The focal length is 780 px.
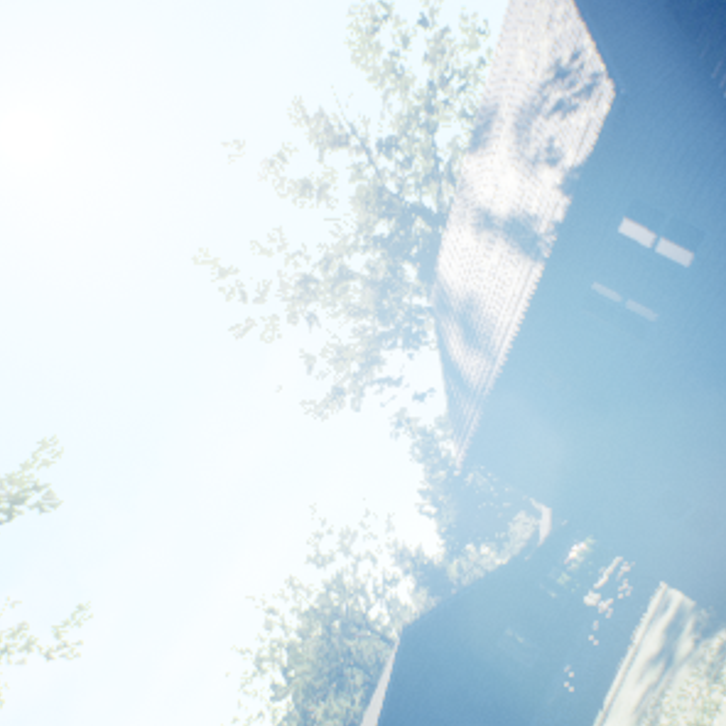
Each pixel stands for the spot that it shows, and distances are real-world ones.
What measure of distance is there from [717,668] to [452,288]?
473 inches

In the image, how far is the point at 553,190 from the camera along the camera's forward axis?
15.3 m

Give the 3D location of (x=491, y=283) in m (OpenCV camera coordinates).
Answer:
(3.18, -1.90, 18.93)

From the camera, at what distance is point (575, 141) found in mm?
14331

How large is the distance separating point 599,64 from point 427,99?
19860 mm

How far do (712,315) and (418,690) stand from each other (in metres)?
19.5

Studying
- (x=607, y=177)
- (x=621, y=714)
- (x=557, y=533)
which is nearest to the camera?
(x=607, y=177)

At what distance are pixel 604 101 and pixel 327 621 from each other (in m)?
70.2

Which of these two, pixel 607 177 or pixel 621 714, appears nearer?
pixel 607 177

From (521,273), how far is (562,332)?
61.2 inches

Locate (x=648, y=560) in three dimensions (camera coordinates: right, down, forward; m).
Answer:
(7.11, 4.89, 18.92)

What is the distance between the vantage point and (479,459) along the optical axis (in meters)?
20.6

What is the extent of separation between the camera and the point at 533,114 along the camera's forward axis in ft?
54.6

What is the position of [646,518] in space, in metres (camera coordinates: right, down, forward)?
(6.76, 3.71, 18.19)

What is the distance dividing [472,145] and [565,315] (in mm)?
7110

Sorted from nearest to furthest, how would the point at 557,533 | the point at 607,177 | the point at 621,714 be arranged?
the point at 607,177 < the point at 621,714 < the point at 557,533

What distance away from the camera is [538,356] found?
17369 millimetres

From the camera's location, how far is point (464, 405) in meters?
20.7

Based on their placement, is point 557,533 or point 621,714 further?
point 557,533

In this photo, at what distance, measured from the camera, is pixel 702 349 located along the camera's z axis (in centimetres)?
1477

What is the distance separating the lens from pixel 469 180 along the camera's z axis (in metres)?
21.4

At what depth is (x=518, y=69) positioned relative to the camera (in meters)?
17.7
